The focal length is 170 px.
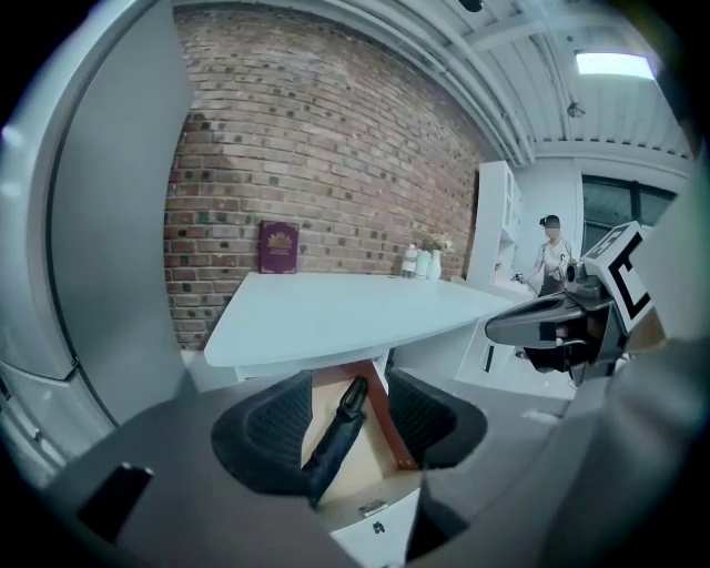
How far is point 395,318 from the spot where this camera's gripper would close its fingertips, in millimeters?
296

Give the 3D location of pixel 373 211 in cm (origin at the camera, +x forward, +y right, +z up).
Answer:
(88.9, 11.9, 42.6)

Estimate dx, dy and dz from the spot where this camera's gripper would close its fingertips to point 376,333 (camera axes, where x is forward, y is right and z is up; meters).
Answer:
(0.204, 0.039, -0.035)

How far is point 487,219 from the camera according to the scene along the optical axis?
48.94 inches

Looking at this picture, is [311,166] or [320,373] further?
[311,166]

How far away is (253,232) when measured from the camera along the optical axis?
2.123 feet

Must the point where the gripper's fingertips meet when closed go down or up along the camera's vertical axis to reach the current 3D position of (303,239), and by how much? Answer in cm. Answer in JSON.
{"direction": "up", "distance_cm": 28.1}

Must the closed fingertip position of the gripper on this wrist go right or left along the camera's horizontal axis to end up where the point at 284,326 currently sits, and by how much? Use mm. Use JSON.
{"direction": "left", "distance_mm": 131}

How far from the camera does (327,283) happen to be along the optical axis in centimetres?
65.4

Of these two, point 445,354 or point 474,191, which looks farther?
point 474,191

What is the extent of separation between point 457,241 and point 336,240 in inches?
46.07

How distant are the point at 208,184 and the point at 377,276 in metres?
0.94

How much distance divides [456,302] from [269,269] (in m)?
0.78

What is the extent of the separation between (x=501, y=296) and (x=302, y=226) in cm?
162.0

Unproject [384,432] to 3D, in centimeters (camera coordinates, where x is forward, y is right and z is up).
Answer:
(34.5, 8.2, -36.6)

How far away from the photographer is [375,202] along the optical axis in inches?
34.65

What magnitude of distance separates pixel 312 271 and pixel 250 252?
301 mm

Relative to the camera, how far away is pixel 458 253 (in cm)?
141.1

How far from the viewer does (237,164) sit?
0.53 m

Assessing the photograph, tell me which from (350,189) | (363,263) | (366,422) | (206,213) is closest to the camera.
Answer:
(366,422)

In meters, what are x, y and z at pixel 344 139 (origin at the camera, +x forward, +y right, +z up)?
(0.697, -0.038, 0.759)

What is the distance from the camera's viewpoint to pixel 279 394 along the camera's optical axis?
64mm

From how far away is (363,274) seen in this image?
0.97 metres

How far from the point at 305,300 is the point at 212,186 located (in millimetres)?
636

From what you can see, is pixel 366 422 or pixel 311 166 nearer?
pixel 366 422

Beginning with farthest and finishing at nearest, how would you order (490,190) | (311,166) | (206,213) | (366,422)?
(490,190)
(311,166)
(206,213)
(366,422)

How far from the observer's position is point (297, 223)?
0.73 m
